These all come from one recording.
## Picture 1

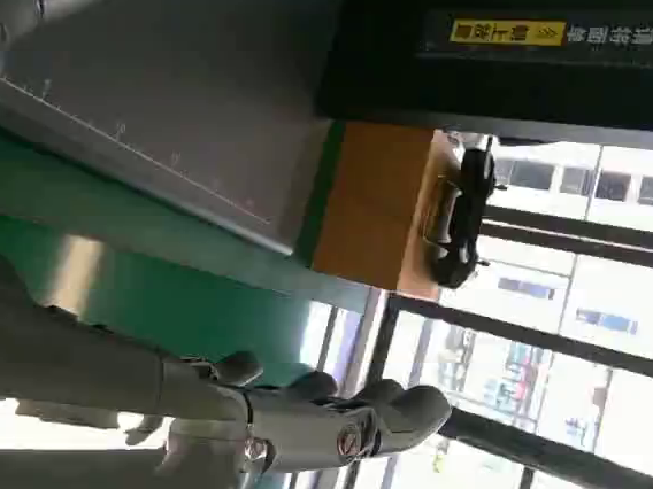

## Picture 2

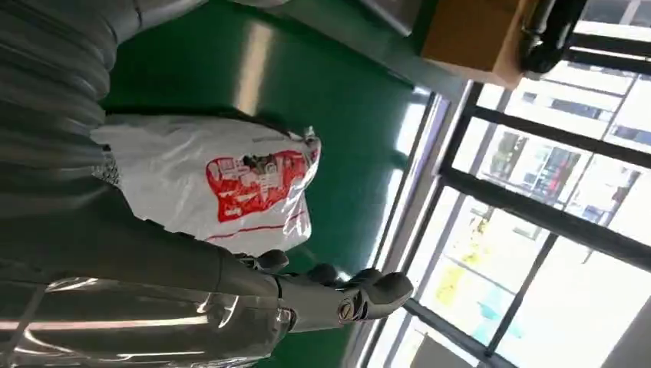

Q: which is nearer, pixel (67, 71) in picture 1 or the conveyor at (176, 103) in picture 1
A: pixel (67, 71) in picture 1
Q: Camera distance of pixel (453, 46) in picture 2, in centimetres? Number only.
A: 52.7
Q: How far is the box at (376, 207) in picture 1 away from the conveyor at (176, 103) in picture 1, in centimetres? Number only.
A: 33.5
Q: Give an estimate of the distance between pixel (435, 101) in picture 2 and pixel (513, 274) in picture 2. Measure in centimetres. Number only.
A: 248.6
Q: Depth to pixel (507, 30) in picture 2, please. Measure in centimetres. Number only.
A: 47.6
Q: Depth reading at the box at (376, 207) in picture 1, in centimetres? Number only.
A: 63.3
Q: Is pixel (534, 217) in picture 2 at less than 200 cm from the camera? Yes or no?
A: no
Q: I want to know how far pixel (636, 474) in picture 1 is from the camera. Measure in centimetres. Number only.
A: 241.7
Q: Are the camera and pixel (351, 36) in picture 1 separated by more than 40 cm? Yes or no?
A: yes
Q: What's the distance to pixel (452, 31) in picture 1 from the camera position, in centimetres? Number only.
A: 46.8
